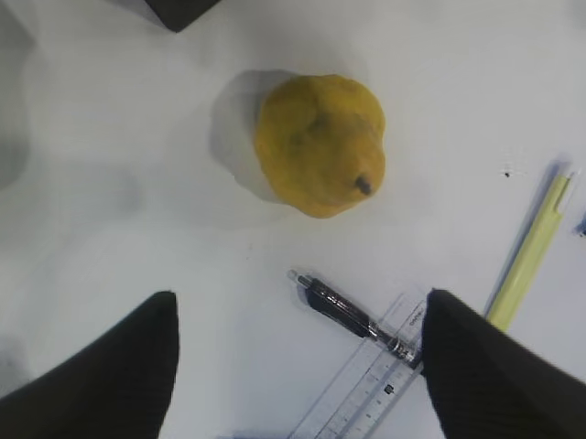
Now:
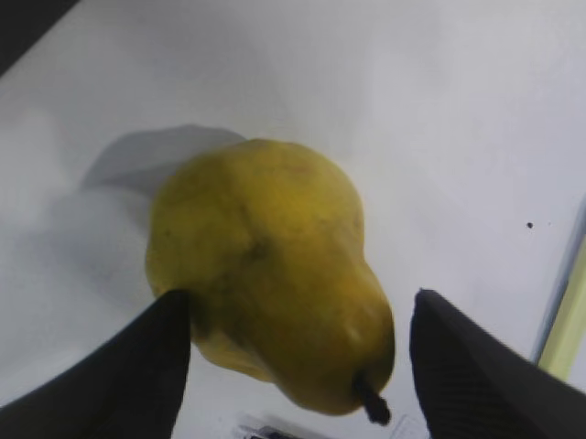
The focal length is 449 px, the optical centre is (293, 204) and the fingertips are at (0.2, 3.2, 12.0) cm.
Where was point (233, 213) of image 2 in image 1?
[310, 101]
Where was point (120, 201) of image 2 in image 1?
[236, 109]
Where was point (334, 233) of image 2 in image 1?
[363, 122]
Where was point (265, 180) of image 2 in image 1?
[329, 88]
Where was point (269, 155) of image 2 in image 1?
[334, 78]
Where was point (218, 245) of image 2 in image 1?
[299, 117]
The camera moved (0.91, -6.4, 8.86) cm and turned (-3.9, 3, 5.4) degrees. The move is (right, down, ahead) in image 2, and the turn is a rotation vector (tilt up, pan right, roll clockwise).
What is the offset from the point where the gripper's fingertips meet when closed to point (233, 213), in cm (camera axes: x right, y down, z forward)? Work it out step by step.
In image 1: (310, 101)
Lens distortion: small
Without the rotation = (310, 101) rotated by (3.9, -3, -5.4) degrees = (275, 68)
Disparity in y = 68 − 213 = -145 px
Pixels from centre = 68 − 204 = -136 px
Depth = (focal length × move down − pixels from centre × move ahead) / disparity = (449 × (-6.4) − (-136) × 8.86) / (-145) = (-2873.6 − (-1204.96)) / (-145) = -1668.64 / (-145) = 11.5 cm
Right of the camera = (x − centre x) × depth / focal length = (233 − 293) × 11.5 / 449 = -1.5 cm
Down from the camera = (y − centre y) × depth / focal length = (213 − 204) × 11.5 / 449 = 0.2 cm
From the fingertips = (right, down, depth) − fingertips = (-1.5, 0.2, 11.5) − (0.2, 3.2, 12.0) = (-1.7, -3.0, -0.5) cm
Between the fingers? no
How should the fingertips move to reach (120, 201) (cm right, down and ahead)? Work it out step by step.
In image 1: (236, 109)
Lens distortion: small
Without the rotation = (236, 109) rotated by (3.9, -3, -5.4) degrees = (200, 83)
Disparity in y = 83 − 201 = -118 px
Pixels from centre = 83 − 204 = -121 px
Depth = (focal length × move down − pixels from centre × move ahead) / disparity = (449 × (-6.4) − (-121) × 8.86) / (-118) = (-2873.6 − (-1072.06)) / (-118) = -1801.54 / (-118) = 15.3 cm
Right of the camera = (x − centre x) × depth / focal length = (120 − 293) × 15.3 / 449 = -5.9 cm
Down from the camera = (y − centre y) × depth / focal length = (201 − 204) × 15.3 / 449 = -0.1 cm
From the fingertips = (right, down, depth) − fingertips = (-5.9, -0.1, 15.3) − (0.2, 3.2, 12.0) = (-6.1, -3.3, 3.3) cm
Between the fingers? no
